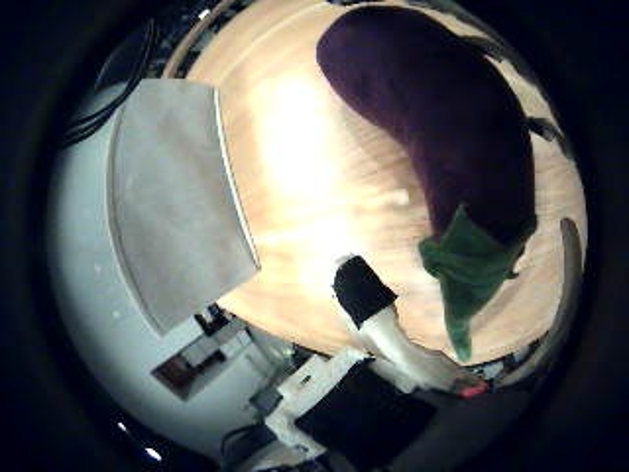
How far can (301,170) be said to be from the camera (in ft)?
0.418

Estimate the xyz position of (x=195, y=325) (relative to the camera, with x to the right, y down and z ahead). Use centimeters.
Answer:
(-181.8, 142.1, 164.1)

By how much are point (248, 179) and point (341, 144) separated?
0.117 metres

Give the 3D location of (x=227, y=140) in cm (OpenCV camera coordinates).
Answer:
(-12.0, -12.8, 16.6)

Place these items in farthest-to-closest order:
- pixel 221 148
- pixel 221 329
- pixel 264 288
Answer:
pixel 221 329, pixel 264 288, pixel 221 148

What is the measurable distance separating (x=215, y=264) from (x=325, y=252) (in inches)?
4.95

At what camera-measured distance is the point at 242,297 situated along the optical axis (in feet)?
0.944

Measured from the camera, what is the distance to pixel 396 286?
11.7 centimetres

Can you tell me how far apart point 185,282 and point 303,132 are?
7.29 inches

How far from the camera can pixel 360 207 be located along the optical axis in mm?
113

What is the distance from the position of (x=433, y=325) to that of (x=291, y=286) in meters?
0.170

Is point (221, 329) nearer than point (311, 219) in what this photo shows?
No

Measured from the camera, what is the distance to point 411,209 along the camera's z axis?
9.4 centimetres

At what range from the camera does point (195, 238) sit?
134 mm

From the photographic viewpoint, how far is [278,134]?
127 millimetres

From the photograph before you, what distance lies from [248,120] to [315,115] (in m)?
0.090

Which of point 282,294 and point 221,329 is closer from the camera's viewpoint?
point 282,294

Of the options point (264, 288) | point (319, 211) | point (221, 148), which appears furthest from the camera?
point (264, 288)

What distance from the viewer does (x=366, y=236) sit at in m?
0.118

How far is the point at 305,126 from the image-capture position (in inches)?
4.39

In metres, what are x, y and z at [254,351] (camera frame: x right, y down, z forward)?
(-1.319, 2.616, 2.601)

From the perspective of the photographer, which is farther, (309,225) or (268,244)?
(268,244)

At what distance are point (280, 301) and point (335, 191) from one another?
7.19 inches
